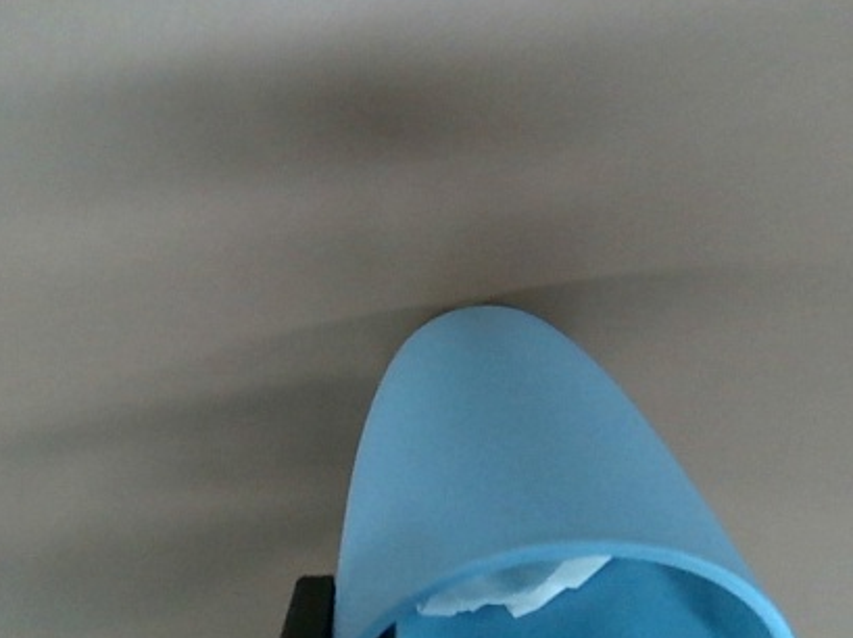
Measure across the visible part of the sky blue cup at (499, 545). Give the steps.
Actual size ≈ 6.5 cm
Edges: (343, 542), (737, 552)
Size in pixels = √((737 - 343)² + (552 - 542)²) = 394 px
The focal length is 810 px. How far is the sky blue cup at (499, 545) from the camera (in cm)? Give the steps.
Distance = focal length · actual size / size in pixels = 810 · 6.5 / 394 = 13.4 cm
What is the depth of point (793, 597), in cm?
26.7
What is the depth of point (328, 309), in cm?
22.0
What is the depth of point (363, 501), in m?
0.152
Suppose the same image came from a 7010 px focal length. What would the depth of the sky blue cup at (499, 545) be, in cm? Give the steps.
Distance = focal length · actual size / size in pixels = 7010 · 6.5 / 394 = 115.6 cm
